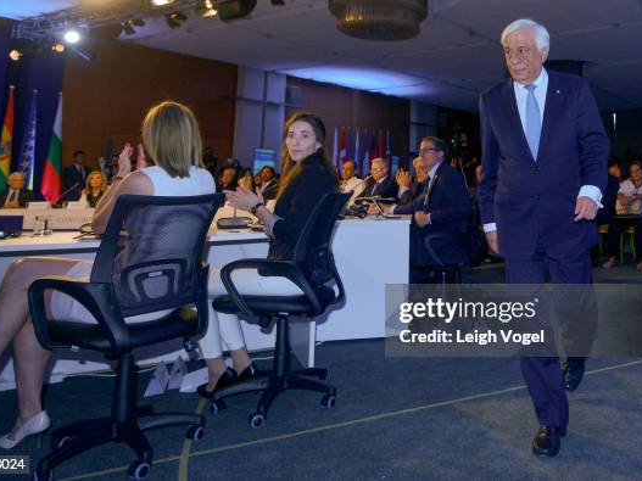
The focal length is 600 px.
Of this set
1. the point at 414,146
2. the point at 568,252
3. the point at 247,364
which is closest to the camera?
the point at 568,252

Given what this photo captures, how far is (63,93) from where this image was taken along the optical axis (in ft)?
30.1

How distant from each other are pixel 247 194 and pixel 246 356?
2.77 ft

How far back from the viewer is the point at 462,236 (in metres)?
3.73

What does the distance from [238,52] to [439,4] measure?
3951mm

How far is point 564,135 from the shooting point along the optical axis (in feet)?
6.93

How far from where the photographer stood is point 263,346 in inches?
148

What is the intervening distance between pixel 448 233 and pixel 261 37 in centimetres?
610

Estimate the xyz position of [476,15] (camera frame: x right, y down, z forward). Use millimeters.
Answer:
(1900, -2747, 7381)

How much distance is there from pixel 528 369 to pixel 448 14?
6.22 m

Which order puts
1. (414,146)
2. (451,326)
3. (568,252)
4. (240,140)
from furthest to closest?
(414,146) > (240,140) > (451,326) > (568,252)

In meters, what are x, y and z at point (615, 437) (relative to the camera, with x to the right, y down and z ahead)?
(1.11, 0.74, 2.29)

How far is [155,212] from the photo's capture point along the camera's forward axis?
1897 millimetres

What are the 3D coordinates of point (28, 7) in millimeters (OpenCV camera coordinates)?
(-3850, -3064, 7945)

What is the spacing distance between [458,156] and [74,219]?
664cm

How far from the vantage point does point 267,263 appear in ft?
8.03

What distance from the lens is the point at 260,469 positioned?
2038mm

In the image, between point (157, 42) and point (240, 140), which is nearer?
point (157, 42)

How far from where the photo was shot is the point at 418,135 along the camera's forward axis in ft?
47.5

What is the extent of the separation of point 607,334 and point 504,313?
669 millimetres

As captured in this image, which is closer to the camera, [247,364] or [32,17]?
[247,364]

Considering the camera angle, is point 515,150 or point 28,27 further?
point 28,27

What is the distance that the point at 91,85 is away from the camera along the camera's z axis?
30.8 ft
